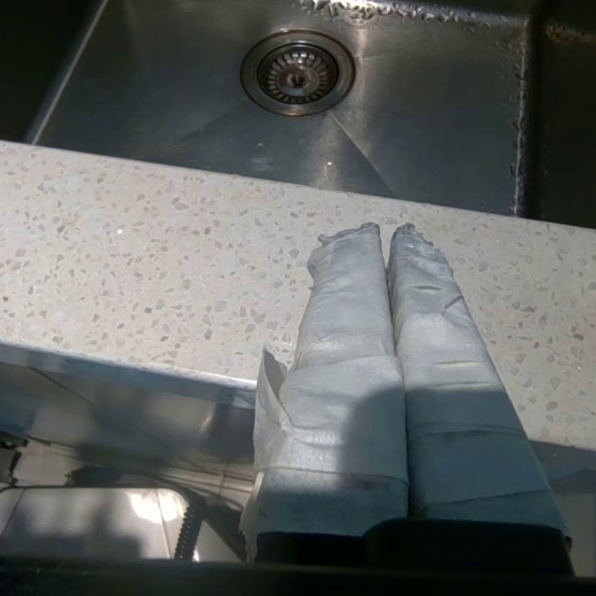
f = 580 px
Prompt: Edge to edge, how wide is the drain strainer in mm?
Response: around 117 mm

